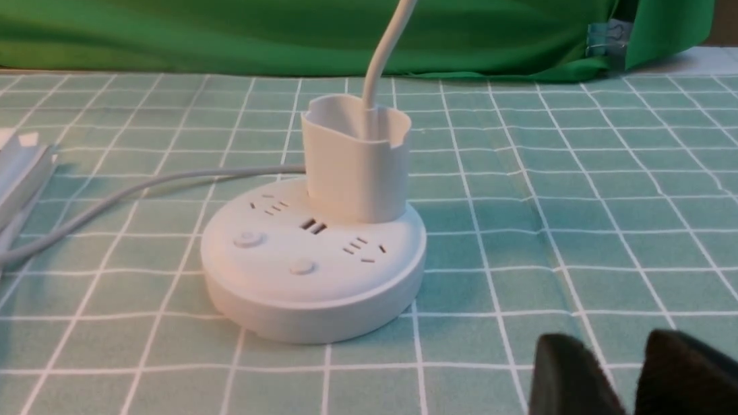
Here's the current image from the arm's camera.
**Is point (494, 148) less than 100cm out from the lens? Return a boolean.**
true

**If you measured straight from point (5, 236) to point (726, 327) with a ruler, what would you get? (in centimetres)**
43.8cm

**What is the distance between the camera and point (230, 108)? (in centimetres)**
57.6cm

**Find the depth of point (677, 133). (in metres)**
0.514m

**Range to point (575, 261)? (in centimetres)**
38.0cm

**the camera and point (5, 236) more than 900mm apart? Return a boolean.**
false

